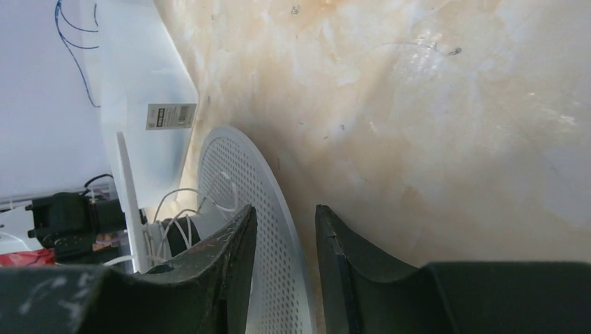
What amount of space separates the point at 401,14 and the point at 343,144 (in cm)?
5.6

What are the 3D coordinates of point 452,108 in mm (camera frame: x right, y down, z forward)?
(51, -20, 98)

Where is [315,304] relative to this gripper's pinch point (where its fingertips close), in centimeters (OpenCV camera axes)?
(1.5, 5.4, 1.7)

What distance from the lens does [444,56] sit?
0.319 ft

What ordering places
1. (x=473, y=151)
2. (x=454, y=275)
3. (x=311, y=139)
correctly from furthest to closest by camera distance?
(x=311, y=139), (x=473, y=151), (x=454, y=275)

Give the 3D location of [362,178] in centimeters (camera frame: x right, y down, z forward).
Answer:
(2.9, 0.4, 13.2)

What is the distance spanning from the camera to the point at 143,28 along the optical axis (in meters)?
0.295

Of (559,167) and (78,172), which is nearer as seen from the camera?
(559,167)

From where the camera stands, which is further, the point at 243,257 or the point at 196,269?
the point at 243,257

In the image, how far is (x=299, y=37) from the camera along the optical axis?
15.2 cm

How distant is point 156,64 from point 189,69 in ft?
0.091

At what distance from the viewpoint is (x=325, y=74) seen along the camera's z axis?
0.141 meters

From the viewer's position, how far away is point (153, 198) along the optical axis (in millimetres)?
343

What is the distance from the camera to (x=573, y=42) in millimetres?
73

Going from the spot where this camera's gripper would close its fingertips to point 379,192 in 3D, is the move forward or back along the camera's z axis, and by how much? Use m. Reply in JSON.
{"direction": "back", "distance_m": 0.024}

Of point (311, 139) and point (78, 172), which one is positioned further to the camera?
point (78, 172)

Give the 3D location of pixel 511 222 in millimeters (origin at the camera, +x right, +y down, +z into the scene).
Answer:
(64, 16, 88)

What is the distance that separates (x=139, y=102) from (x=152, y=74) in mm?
33

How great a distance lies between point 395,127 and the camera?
115 millimetres

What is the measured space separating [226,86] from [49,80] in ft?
2.123

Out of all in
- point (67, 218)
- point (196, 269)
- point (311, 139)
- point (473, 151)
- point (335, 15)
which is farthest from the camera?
point (67, 218)

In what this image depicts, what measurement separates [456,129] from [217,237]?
0.086m

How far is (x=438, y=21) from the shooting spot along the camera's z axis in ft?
0.320

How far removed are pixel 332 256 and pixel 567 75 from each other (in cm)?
7.7

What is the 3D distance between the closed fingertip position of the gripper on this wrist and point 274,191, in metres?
0.012

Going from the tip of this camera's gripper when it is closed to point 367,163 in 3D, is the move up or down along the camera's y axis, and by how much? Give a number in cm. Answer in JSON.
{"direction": "up", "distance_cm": 2.3}

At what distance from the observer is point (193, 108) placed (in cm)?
26.8
